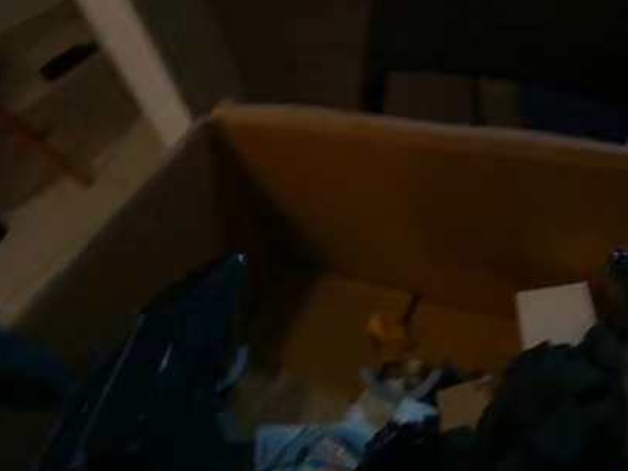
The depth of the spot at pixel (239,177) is 48.7 centimetres.
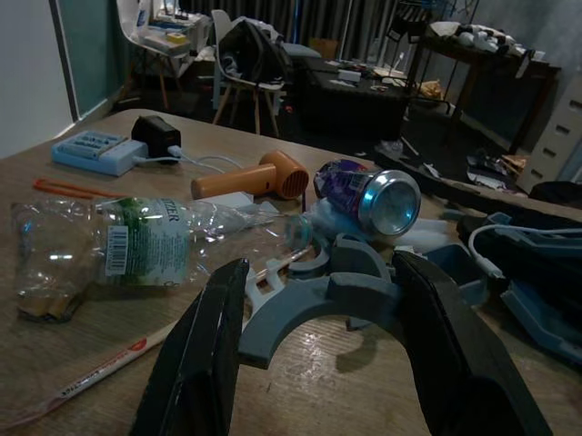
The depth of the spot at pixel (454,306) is 7.6 centimetres.
